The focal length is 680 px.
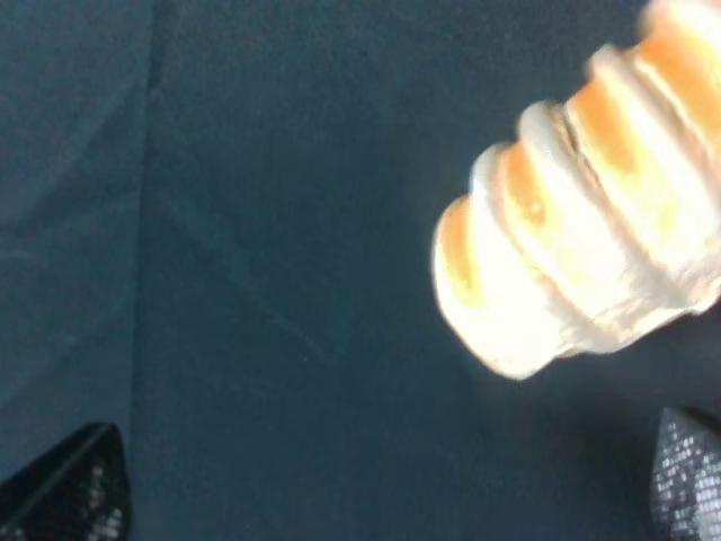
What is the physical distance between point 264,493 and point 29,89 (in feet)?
0.526

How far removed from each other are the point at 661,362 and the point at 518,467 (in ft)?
0.172

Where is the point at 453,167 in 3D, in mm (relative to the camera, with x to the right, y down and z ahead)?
(27, -30, 192)

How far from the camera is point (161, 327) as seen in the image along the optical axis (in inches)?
9.43

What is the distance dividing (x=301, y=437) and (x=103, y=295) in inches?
3.45

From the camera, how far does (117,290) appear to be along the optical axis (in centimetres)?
24.2

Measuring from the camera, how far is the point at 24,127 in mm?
237

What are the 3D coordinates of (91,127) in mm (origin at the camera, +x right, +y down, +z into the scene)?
(-89, -49, 229)

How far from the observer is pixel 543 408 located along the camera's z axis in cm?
19.9

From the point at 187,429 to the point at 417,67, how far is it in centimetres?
14.9

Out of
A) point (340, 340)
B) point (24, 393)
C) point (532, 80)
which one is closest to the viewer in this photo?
point (532, 80)

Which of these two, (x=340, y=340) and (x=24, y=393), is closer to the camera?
(x=340, y=340)

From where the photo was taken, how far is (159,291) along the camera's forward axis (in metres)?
0.236

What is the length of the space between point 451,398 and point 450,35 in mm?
105

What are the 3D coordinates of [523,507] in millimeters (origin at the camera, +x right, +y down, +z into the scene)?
(51, 71, 208)

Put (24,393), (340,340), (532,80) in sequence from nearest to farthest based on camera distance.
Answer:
(532,80) < (340,340) < (24,393)

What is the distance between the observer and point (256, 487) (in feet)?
0.790

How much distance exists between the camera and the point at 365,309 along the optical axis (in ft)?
0.694

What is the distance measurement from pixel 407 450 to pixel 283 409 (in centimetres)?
4.4

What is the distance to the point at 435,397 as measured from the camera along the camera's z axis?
210mm

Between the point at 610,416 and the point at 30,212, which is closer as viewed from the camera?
the point at 610,416

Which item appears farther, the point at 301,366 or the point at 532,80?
the point at 301,366

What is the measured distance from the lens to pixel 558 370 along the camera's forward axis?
0.640ft
